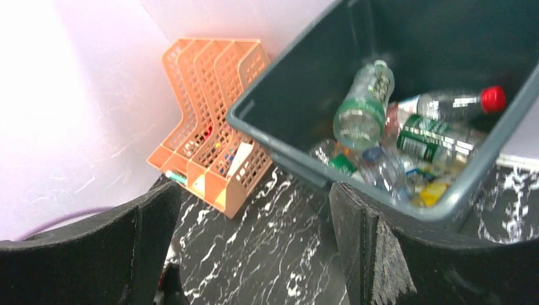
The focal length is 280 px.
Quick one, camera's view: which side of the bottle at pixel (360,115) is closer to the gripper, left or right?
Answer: left
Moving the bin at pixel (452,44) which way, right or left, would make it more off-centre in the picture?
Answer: right
